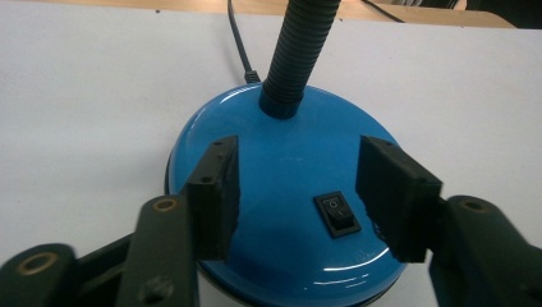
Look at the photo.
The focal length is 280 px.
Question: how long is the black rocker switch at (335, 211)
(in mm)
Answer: Around 19 mm.

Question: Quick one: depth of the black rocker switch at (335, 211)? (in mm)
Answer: Around 127 mm.

